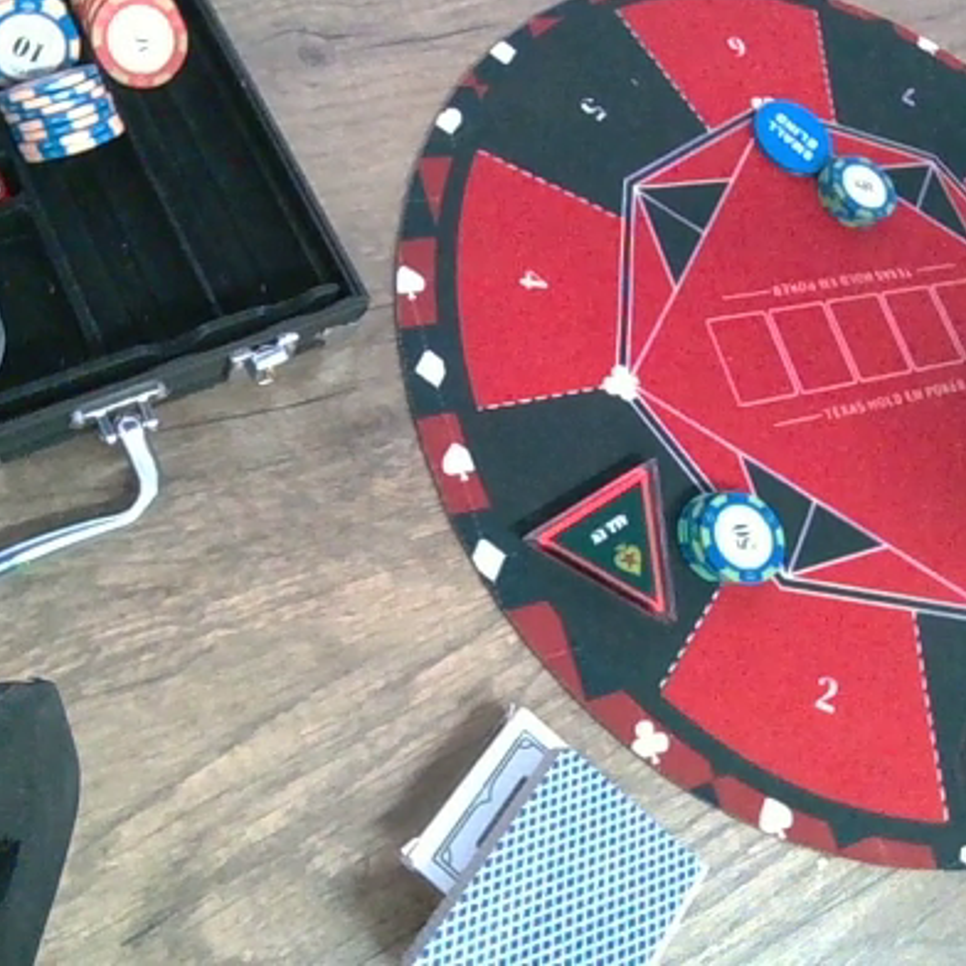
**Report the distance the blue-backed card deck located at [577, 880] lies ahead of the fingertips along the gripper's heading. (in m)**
approximately 0.14 m

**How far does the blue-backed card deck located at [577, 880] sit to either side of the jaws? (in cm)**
right by 2 cm

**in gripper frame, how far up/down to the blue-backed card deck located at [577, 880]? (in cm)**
down by 21 cm

